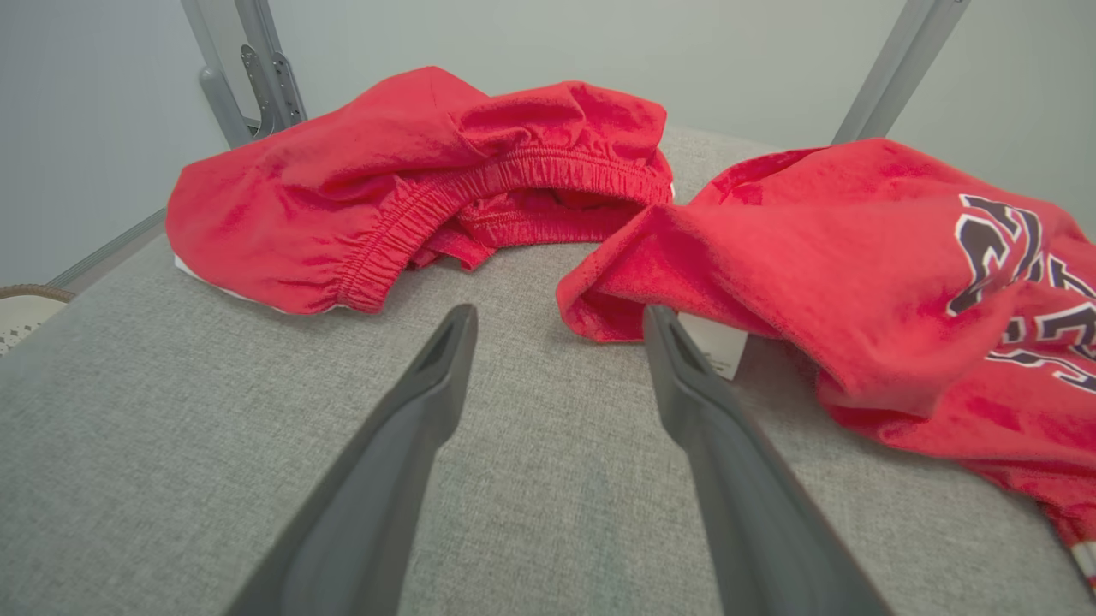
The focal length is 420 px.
Roughly how long would you say the shorts is?
=> Physically, the shorts is about 9.7 in in length.
Between the garment and the shorts, which is further from where the shot was taken?
=> Given the shorts and the garment, the farther one from the lens is the shorts.
In the actual world, the garment is how far from the shorts?
=> The direct distance between the garment and the shorts works out to 6.5 in.
